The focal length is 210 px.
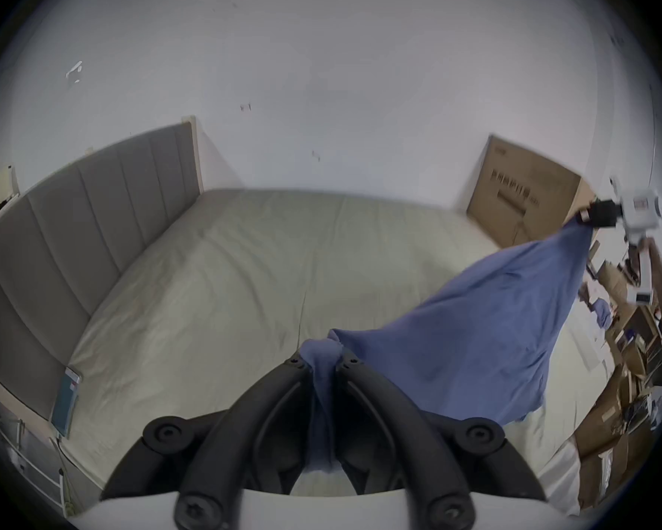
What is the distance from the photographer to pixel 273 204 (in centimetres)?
82.5

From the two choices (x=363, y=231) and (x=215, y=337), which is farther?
(x=363, y=231)

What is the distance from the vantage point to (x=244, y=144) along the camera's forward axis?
32.77 inches

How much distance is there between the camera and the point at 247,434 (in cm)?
4.3

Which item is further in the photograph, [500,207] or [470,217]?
[470,217]

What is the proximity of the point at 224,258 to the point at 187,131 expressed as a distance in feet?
2.20

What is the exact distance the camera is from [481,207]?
97.3cm

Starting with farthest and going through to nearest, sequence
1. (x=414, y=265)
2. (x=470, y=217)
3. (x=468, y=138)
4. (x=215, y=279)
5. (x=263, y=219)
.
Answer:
(x=470, y=217), (x=468, y=138), (x=263, y=219), (x=414, y=265), (x=215, y=279)

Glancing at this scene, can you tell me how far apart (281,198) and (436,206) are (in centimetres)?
84.2

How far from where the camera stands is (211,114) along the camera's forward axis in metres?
0.71

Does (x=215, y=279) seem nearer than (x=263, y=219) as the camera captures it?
Yes

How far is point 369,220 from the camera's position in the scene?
80.8 cm

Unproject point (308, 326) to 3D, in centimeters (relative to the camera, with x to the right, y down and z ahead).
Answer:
(-4.4, 12.3, 41.6)

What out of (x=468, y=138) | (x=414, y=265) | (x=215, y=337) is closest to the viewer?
(x=215, y=337)

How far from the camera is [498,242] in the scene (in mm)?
848

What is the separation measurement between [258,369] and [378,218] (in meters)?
0.71

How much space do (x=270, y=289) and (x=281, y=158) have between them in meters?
0.70

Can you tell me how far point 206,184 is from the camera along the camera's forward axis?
0.93 meters

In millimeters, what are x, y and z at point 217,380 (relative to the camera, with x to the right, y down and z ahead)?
(-193, 200, 295)

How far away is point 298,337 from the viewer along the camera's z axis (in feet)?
1.28

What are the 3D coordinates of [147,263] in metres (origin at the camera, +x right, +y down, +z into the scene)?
(-0.537, 0.000, 0.467)

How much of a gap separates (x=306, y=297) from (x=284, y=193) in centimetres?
62.1

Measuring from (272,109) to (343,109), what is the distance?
313 millimetres
